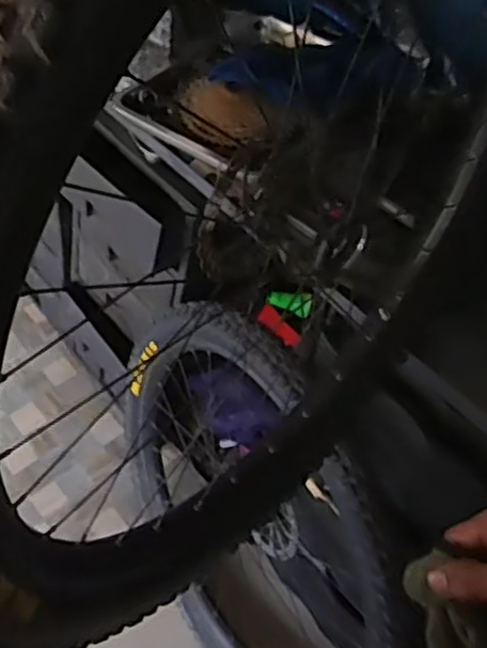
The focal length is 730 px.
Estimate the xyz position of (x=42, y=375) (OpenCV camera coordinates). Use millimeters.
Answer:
(-497, 120, 1795)

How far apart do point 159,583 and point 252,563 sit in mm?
787

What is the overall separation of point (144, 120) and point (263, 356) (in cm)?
38.4

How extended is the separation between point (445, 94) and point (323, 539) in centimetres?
75.0

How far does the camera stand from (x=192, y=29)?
1280mm

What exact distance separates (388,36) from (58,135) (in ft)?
3.24

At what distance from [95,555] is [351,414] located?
0.50m

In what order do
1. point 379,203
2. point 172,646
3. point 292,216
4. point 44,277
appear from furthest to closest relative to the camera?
1. point 44,277
2. point 172,646
3. point 379,203
4. point 292,216

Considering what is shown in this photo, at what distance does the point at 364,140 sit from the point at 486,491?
1.979 feet

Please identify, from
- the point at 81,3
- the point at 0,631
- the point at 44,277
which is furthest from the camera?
the point at 44,277

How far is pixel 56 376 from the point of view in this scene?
1802mm

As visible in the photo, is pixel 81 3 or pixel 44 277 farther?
pixel 44 277

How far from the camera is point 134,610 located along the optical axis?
64.7 cm

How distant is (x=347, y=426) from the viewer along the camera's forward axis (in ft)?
3.31

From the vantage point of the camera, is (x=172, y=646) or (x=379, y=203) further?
(x=172, y=646)

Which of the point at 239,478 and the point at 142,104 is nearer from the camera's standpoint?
the point at 239,478

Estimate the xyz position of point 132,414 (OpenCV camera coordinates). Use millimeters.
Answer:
(-221, 173, 1463)

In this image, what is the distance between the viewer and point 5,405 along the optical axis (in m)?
1.77

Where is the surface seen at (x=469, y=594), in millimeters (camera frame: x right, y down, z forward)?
(149, 176, 521)

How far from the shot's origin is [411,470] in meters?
0.97

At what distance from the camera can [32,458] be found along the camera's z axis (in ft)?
5.50

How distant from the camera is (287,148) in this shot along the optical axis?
1.01 m

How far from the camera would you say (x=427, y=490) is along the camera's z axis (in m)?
0.97
